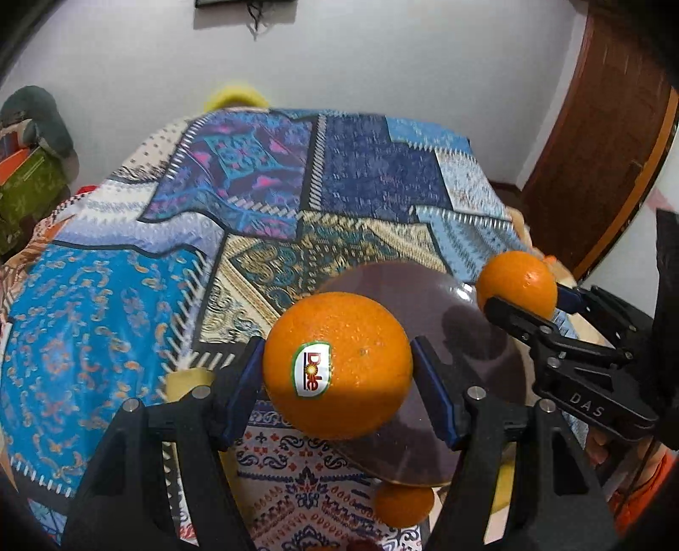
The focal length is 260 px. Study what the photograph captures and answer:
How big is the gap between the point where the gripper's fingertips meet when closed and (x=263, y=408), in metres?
0.075

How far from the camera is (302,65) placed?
82.7 centimetres

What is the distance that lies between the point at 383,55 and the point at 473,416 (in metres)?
1.298

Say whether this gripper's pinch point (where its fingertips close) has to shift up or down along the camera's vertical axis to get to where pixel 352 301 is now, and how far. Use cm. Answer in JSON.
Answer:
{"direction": "up", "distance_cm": 2.3}

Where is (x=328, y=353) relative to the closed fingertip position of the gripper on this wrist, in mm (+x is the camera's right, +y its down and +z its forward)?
(-4, -7, -42)

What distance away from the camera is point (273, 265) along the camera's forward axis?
0.235 meters

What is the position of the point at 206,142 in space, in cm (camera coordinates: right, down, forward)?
(-17.8, -17.5, 28.4)

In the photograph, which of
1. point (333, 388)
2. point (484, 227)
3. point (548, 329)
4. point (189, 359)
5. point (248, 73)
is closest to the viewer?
point (333, 388)

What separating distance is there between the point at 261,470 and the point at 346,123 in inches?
19.52

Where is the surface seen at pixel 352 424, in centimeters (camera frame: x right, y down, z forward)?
(0.4, 5.7, 8.7)

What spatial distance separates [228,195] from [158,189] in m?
0.097

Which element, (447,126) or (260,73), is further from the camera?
(447,126)

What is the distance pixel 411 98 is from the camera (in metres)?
1.062

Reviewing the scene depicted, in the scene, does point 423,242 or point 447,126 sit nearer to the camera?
point 423,242

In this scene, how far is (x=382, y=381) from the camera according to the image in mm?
91

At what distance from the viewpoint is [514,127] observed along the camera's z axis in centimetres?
129.2

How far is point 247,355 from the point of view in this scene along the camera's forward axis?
9.8cm

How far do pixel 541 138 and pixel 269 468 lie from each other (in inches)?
91.20

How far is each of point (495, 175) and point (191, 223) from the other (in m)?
2.065

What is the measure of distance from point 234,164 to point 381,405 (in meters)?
0.317

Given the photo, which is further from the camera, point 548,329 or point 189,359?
point 189,359

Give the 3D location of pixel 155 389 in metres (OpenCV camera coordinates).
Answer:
(-0.126, 0.079, 0.132)

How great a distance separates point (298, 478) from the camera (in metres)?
0.122

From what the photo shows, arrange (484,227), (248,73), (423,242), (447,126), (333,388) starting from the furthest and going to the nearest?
(447,126) > (248,73) > (484,227) > (423,242) > (333,388)

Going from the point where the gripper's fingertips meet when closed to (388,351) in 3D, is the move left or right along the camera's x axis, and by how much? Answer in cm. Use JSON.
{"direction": "right", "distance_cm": 1.9}

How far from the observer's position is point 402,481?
11.1cm

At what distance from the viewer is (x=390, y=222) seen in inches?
12.34
